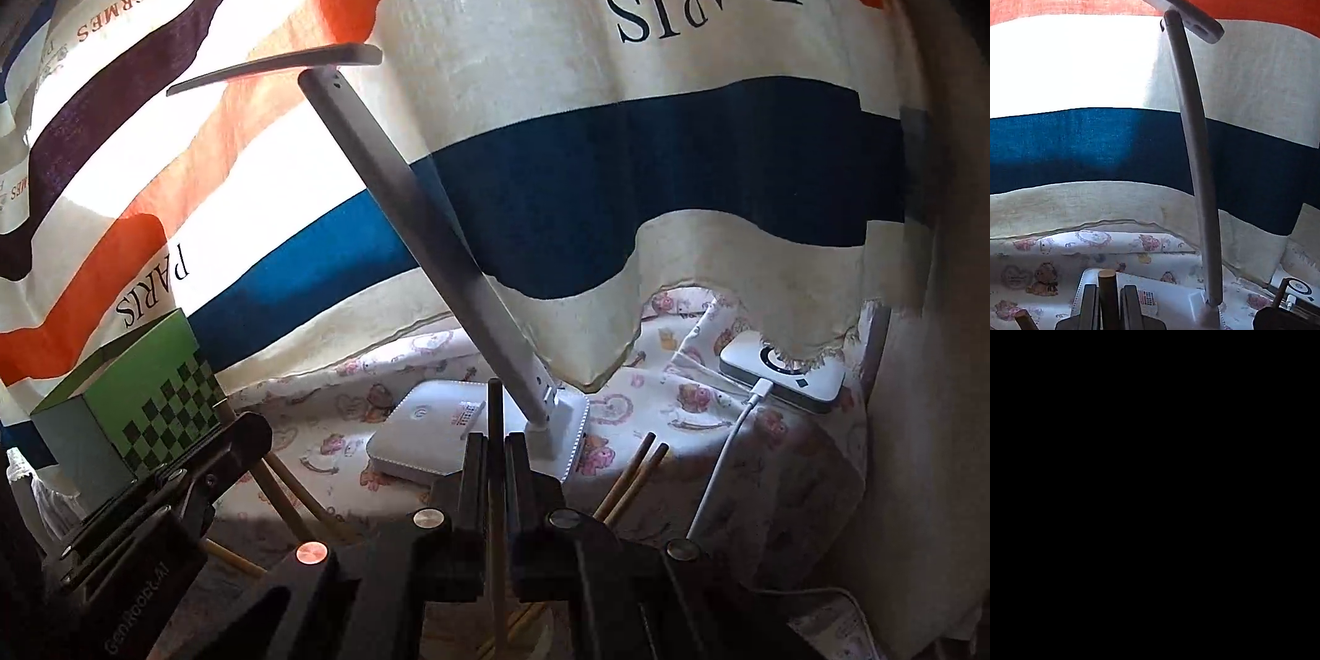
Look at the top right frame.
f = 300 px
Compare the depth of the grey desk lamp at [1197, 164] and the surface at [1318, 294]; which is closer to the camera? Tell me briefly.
Should be the grey desk lamp at [1197, 164].
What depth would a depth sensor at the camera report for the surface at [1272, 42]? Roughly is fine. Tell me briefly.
18 centimetres from the camera.
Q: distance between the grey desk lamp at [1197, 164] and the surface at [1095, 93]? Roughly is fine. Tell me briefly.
Roughly 10 centimetres.
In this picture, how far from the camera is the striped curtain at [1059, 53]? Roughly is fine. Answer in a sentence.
Its depth is about 21 centimetres.
